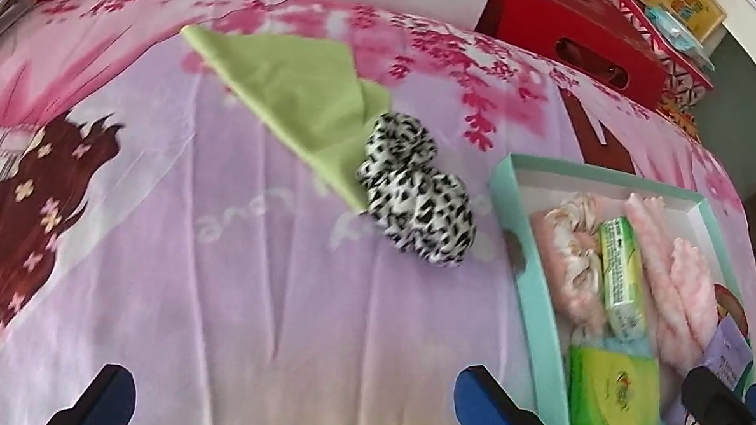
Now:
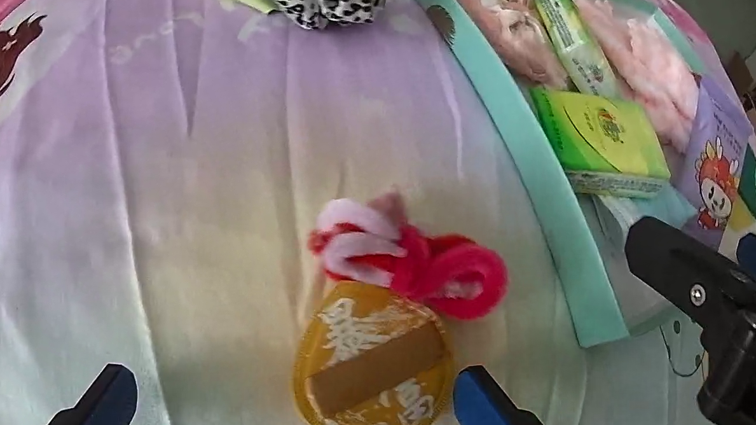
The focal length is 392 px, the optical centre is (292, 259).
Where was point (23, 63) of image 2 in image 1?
[98, 191]
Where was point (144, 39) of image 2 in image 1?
[234, 213]
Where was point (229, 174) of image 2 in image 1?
[307, 406]
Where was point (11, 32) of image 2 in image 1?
[84, 130]
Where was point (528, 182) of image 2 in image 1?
out of view
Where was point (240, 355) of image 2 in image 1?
out of view
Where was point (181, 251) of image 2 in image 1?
out of view
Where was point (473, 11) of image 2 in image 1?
[544, 248]
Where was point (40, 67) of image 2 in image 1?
[118, 208]
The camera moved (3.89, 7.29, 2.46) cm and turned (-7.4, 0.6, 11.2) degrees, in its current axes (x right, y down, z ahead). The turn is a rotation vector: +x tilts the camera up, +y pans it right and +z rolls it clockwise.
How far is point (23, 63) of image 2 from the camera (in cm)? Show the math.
In image 1: (98, 191)
Lens distortion: too large to triangulate
Estimated depth ≈ 16.8 cm
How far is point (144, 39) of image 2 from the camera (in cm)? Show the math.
In image 1: (234, 213)
Lens distortion: too large to triangulate
Estimated depth ≈ 17.1 cm
